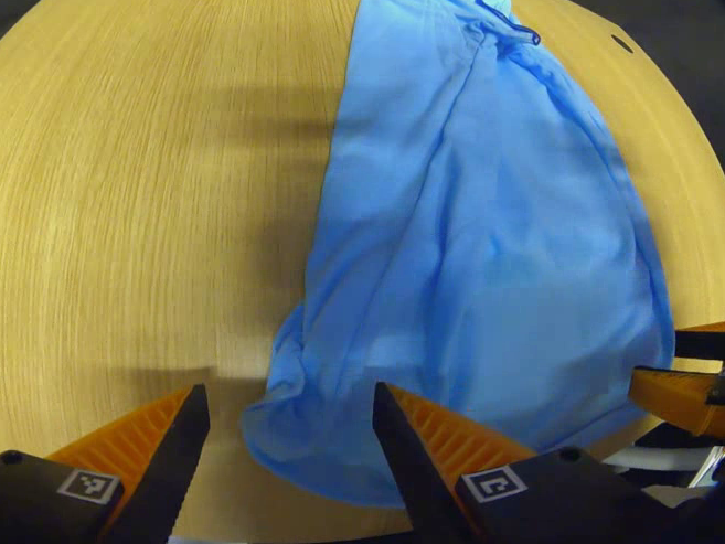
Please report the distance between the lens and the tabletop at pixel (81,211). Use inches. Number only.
6.3
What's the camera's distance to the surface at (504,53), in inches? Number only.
10.2
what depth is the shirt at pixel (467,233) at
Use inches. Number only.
7.8
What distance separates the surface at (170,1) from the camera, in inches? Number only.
8.7
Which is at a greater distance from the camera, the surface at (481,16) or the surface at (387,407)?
surface at (481,16)
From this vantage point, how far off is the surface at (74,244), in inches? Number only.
6.1
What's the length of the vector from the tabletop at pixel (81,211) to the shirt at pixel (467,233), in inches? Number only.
9.1
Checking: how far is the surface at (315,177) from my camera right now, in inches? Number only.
7.7
